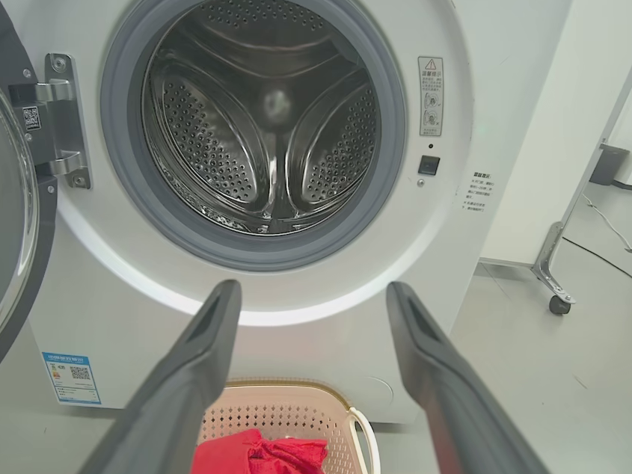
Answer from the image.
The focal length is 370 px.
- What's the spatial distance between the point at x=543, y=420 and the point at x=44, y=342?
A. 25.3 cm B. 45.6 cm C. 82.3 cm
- C
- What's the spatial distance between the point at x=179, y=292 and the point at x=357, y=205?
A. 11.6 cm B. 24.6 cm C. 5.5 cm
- B
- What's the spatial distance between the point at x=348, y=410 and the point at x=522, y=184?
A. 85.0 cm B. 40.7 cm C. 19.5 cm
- A
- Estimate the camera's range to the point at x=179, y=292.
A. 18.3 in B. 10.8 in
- A
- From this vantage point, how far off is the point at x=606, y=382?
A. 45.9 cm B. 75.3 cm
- B
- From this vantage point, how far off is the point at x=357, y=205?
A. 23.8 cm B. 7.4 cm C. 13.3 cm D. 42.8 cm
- D
